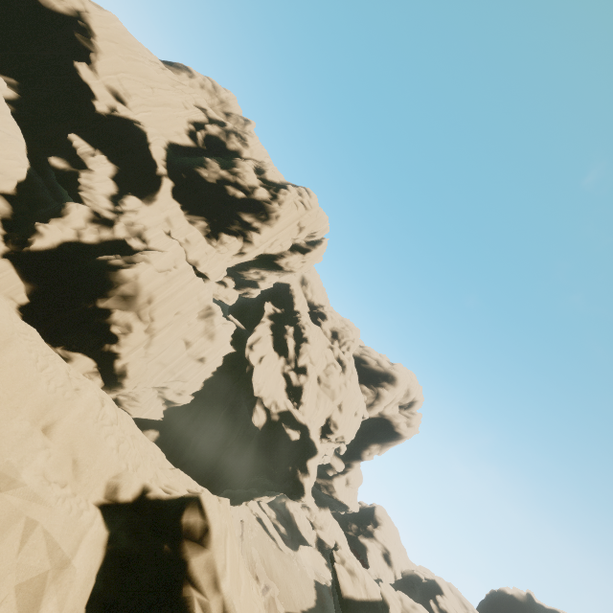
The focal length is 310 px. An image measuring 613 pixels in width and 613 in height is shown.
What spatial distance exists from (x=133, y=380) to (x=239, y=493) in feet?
109

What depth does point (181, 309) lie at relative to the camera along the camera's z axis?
31641 millimetres

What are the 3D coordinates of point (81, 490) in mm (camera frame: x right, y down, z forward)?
(-4477, 3675, 6109)

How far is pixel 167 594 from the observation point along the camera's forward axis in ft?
17.8

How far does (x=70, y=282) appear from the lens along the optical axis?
87.9 feet

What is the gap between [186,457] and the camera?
117 ft

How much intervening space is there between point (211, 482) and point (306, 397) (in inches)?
629

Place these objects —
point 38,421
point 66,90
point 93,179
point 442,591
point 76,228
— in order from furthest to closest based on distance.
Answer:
point 442,591 → point 66,90 → point 93,179 → point 76,228 → point 38,421

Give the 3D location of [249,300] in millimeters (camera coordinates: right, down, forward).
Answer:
(-11371, -1242, 61156)

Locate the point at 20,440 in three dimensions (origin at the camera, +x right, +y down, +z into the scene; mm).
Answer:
(-5141, 2403, 5512)

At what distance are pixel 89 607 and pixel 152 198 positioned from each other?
110ft

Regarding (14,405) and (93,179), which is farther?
(93,179)

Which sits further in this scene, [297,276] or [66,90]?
[297,276]

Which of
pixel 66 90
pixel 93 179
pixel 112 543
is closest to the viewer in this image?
pixel 112 543

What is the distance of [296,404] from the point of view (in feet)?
141

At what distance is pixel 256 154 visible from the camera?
4378 centimetres

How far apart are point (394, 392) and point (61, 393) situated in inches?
2871

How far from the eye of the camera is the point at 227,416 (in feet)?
130

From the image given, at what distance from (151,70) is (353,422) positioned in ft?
193

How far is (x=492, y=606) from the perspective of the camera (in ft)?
229

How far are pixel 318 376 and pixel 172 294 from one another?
27975mm

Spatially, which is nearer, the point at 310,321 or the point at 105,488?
the point at 105,488

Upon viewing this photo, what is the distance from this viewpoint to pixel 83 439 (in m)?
6.53
